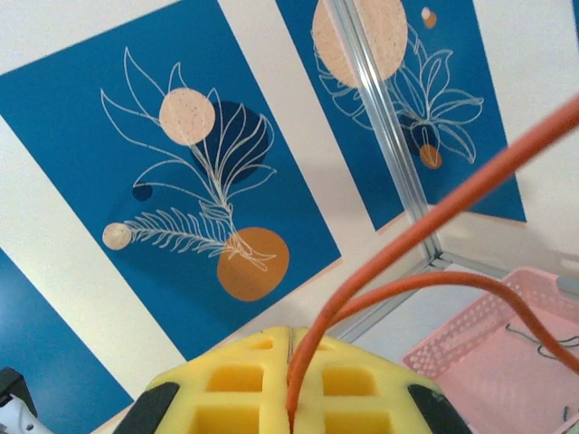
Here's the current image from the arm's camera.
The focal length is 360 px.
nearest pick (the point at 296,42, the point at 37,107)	The point at 37,107.
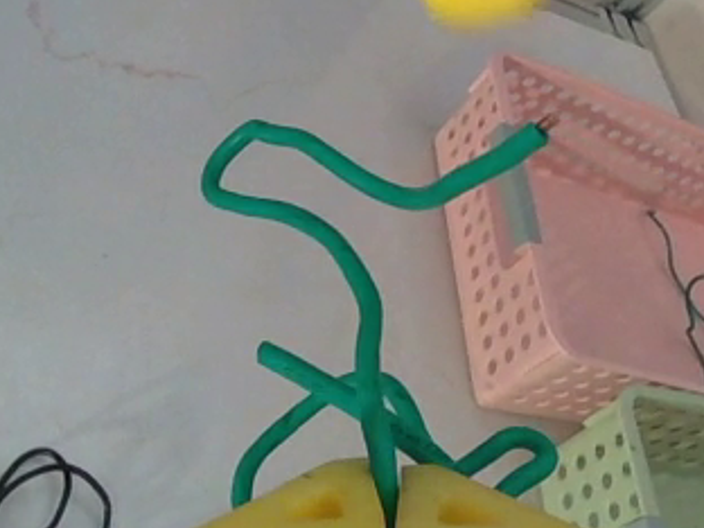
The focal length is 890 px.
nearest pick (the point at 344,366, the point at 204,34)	The point at 344,366.
